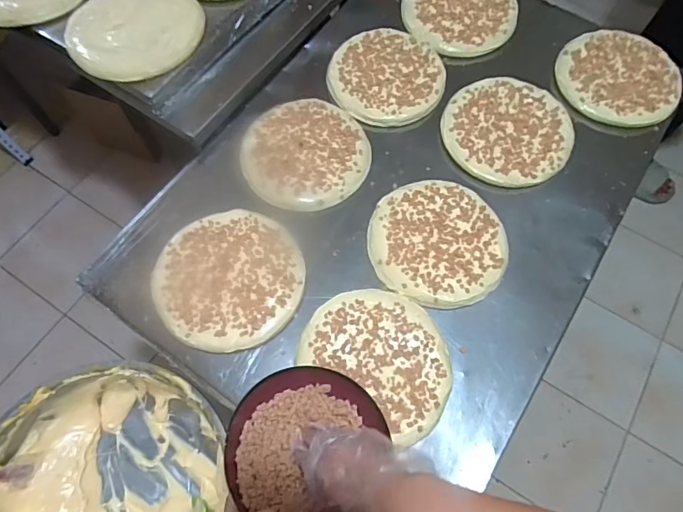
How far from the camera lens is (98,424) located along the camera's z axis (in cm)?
77.4

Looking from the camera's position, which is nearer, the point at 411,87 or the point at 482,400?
the point at 482,400

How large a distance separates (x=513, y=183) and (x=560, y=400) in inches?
32.77

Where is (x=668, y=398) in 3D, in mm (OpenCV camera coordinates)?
(898, 392, 1238)

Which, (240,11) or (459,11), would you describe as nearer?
(240,11)

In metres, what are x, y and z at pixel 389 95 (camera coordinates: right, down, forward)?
(0.078, -0.262, 0.738)

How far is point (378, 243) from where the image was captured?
2.136ft

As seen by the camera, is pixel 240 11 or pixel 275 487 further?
pixel 240 11

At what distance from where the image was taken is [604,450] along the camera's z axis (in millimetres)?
1195

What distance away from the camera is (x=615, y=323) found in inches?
50.91

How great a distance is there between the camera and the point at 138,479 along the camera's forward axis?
2.480 ft

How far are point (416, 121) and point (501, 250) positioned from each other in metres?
0.258

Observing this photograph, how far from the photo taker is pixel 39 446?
28.45 inches

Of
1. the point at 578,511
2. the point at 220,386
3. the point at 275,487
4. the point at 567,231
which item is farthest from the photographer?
the point at 578,511

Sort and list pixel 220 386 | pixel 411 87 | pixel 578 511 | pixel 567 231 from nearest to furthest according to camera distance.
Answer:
pixel 220 386, pixel 567 231, pixel 411 87, pixel 578 511

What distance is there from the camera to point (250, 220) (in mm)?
651

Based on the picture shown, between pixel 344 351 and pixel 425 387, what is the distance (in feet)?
0.363

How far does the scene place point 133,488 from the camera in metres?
0.751

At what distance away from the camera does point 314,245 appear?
0.653 metres

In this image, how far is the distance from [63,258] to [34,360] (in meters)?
0.313

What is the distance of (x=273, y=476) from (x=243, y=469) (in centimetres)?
3.1

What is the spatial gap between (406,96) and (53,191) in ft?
4.190

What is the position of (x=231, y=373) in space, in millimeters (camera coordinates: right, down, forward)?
(-142, 152, 581)
